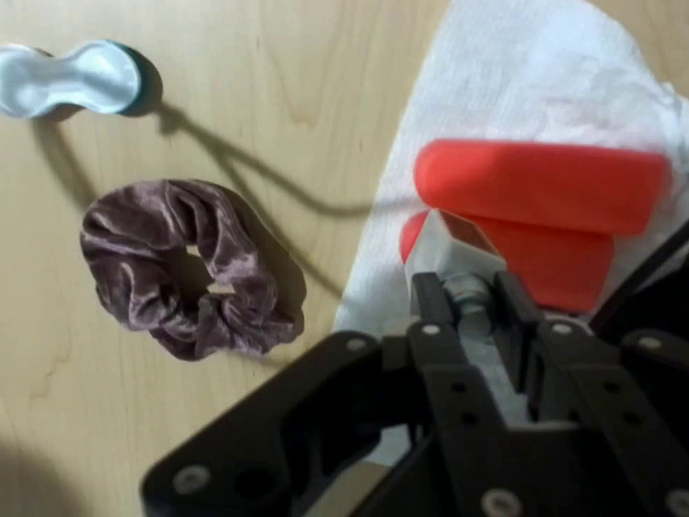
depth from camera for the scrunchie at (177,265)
10.9 in.
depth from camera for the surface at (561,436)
3.7 in.
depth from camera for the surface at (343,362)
4.4 in.
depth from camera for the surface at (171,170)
10.2 in.
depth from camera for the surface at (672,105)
9.0 in.
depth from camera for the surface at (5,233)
10.6 in.
